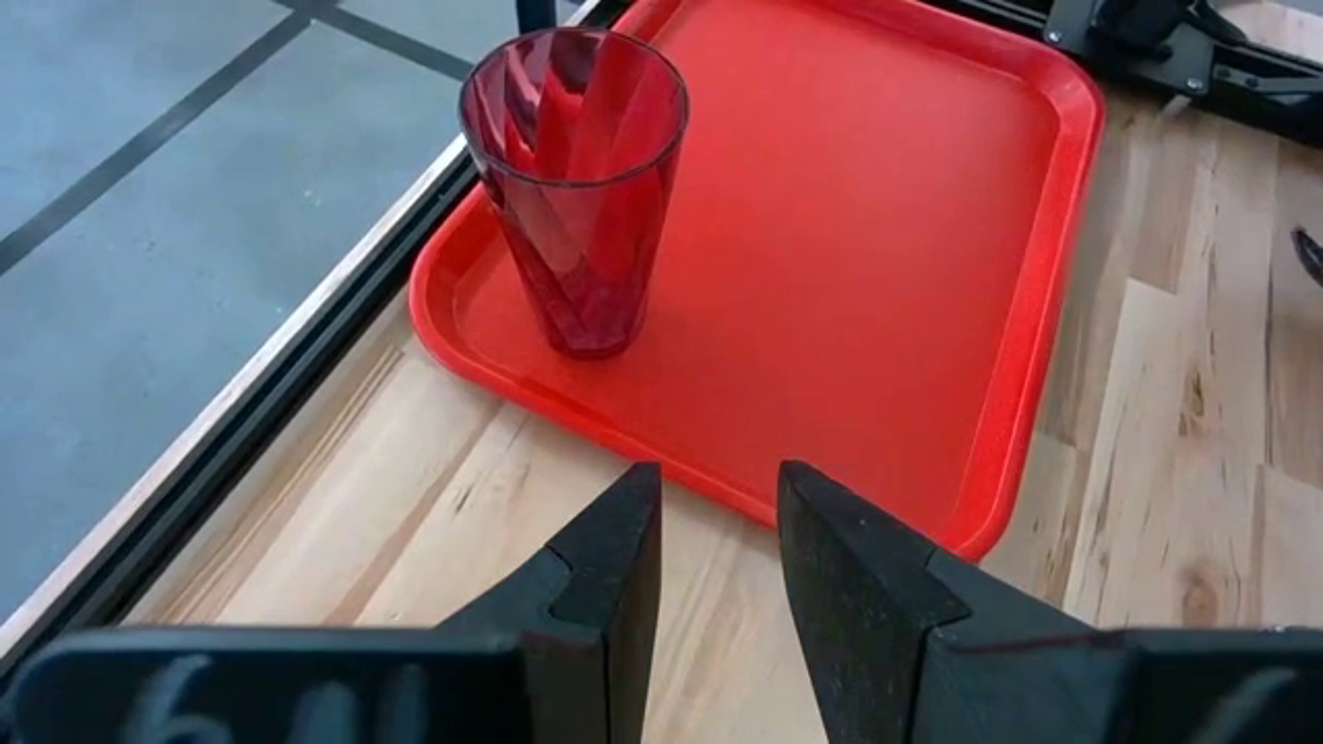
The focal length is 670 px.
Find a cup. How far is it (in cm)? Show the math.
Position in the image: (571, 96)
Edges: (500, 221), (679, 151)
Span in pixels = √((679 − 500)² + (221 − 151)²) = 192 px
Physical span ≈ 8.0 cm
Depth = focal length × physical span / span in pixels = 670 × 8.0 / 192 = 27.9 cm
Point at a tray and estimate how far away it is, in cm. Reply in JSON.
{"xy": [842, 348], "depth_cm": 40.4}
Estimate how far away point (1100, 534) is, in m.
0.361
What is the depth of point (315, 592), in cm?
32.0
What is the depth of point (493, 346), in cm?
38.9
